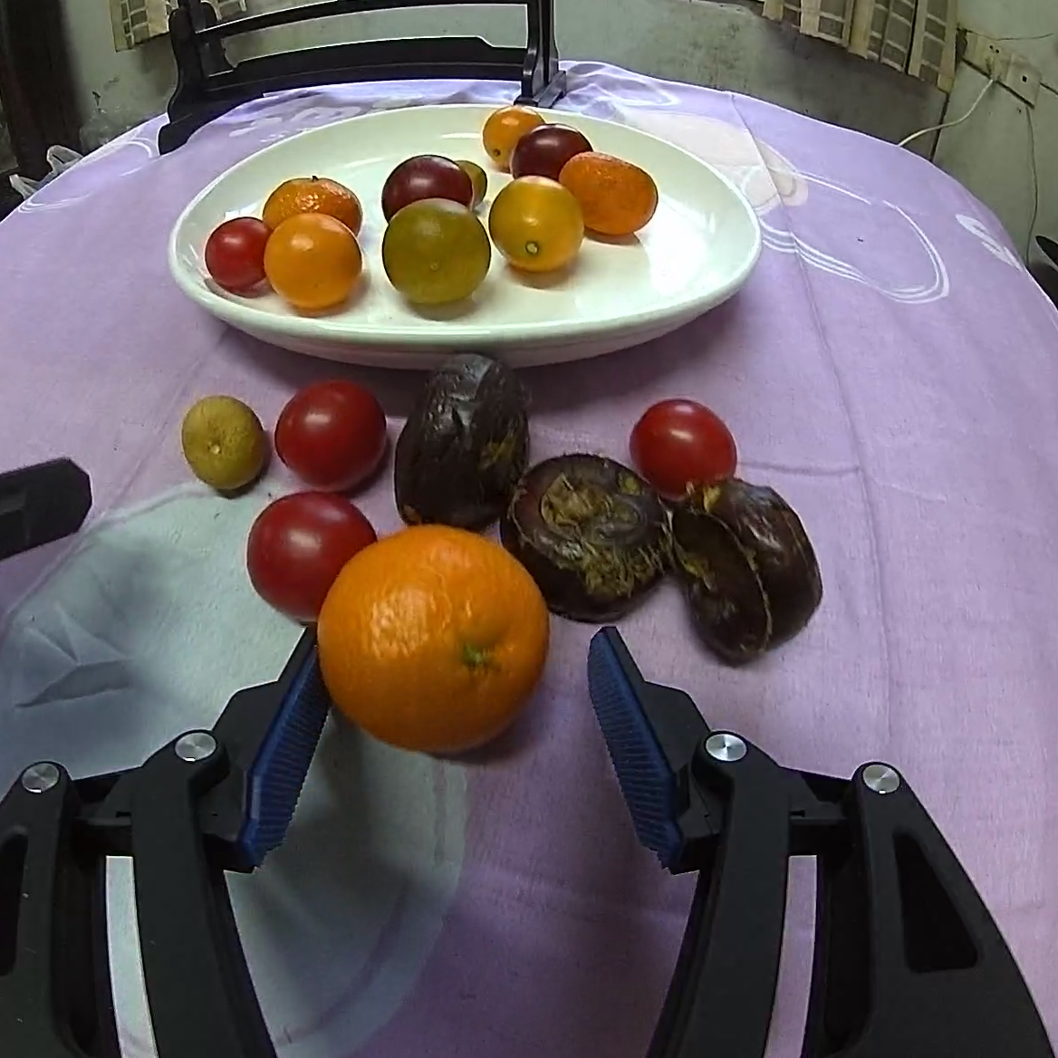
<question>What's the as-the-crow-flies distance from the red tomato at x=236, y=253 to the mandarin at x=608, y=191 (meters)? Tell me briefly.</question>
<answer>roughly 0.152 metres</answer>
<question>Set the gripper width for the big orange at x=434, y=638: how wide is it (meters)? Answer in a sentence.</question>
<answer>It measures about 0.042 metres.</answer>
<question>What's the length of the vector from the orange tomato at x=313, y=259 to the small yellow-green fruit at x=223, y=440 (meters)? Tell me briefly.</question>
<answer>0.074 metres</answer>
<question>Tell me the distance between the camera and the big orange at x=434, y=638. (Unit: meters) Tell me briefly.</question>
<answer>Maybe 0.092 metres.</answer>
